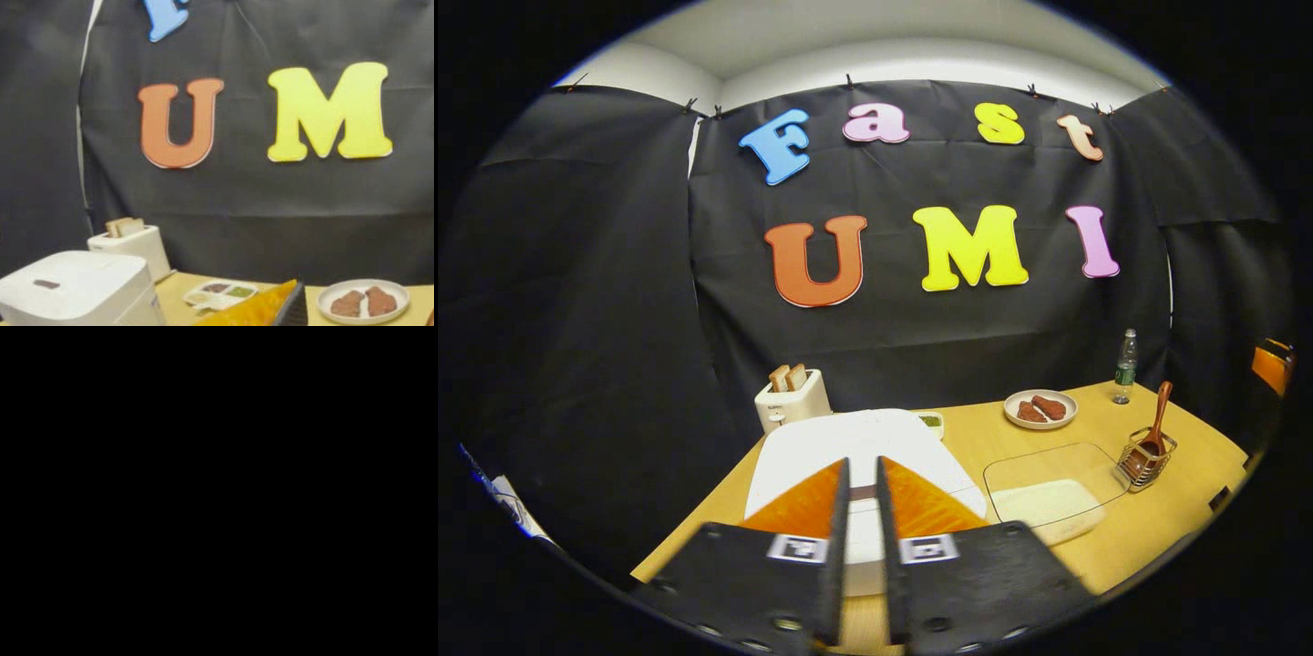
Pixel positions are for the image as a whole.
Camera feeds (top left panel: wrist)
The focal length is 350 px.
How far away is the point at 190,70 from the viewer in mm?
1053

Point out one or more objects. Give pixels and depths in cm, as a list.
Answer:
- small dish [219,291]: 83.4 cm

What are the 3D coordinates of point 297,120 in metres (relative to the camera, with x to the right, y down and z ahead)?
(0.225, -0.135, 0.933)

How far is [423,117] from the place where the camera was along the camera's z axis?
29.80 inches

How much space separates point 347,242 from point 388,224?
0.12 metres

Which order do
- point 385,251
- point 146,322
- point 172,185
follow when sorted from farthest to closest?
point 172,185 > point 385,251 > point 146,322

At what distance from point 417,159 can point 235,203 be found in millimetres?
532

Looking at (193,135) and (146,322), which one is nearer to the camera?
(146,322)

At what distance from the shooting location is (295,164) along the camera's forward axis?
930mm

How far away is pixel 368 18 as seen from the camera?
834 millimetres

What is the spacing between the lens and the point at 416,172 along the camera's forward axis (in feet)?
2.50

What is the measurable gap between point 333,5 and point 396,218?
2.401 ft

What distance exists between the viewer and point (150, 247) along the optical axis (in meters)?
0.95

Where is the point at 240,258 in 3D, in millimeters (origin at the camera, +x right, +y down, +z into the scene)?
(52, 318, 995)

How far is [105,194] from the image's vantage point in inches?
48.43

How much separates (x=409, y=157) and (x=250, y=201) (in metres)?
0.47

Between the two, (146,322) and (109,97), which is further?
(109,97)

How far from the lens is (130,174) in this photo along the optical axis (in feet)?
3.72
